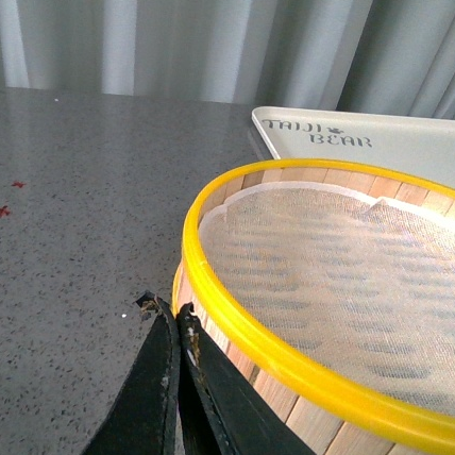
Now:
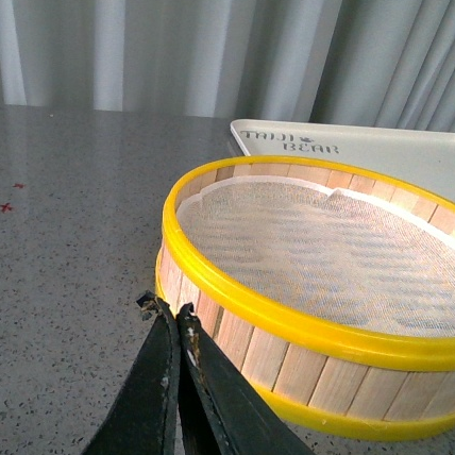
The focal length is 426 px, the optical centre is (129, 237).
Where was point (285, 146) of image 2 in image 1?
[312, 137]
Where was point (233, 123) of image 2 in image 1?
[254, 111]
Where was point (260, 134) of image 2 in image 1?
[285, 124]
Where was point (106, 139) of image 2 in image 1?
[116, 129]
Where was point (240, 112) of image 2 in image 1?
[261, 97]
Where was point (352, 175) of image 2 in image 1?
[400, 183]
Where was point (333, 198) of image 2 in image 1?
[376, 208]
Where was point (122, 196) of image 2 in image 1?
[133, 197]
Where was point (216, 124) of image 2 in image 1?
[235, 112]
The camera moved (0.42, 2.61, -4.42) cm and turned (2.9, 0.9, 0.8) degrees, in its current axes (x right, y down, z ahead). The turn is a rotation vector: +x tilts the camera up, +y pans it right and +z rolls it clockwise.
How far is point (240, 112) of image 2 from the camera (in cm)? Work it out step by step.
Match in image 1: (261, 97)
Lens distortion: small
Corrected for the turn = (261, 97) rotated by (-2.9, -0.9, -0.8) degrees = (250, 119)
Shift in x = 250 - 240 = 10 px
Pixels from centre = 250 - 129 = 121 px
Depth = (focal length * move right - pixels from centre * move ahead) / shift = (426 * 0.42 - 121 * (-4.42)) / 10 = (178.92 - (-534.82)) / 10 = 713.74 / 10 = 71.4 cm
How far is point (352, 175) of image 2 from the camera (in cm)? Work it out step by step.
Match in image 1: (400, 183)
Lens distortion: small
Corrected for the turn = (400, 183) rotated by (-2.9, -0.9, -0.8) degrees = (389, 202)
Shift in x = 389 - 352 = 37 px
Pixels from centre = 389 - 129 = 260 px
Depth = (focal length * move right - pixels from centre * move ahead) / shift = (426 * 0.42 - 260 * (-4.42)) / 37 = (178.92 - (-1149.2)) / 37 = 1328.12 / 37 = 35.9 cm
